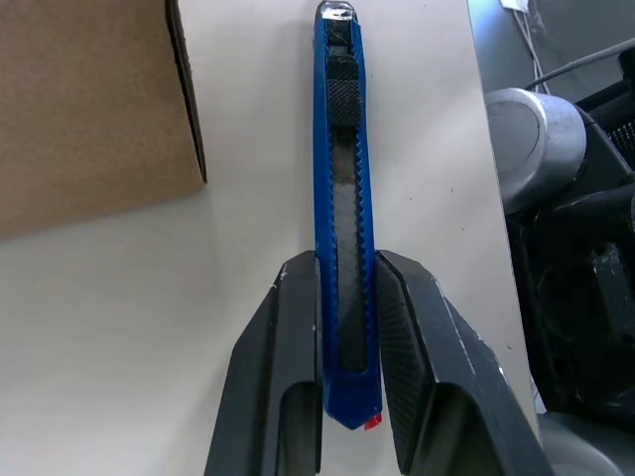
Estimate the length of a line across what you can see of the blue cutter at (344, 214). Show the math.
Real size ≈ 1.5 cm
Endpoints: (315, 216), (371, 213)
Apparent size = √((371 − 315)² + (216 − 213)²) = 56 px
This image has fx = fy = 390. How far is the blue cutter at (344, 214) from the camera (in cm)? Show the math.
Distance from the camera = focal length × real size ÷ apparent size = 390 × 1.5 ÷ 56 = 10.4 cm
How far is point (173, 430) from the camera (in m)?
0.091
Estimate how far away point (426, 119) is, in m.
0.127
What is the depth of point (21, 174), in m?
0.073
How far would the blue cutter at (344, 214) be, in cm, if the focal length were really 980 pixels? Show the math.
Distance from the camera = focal length × real size ÷ apparent size = 980 × 1.5 ÷ 56 = 26.2 cm
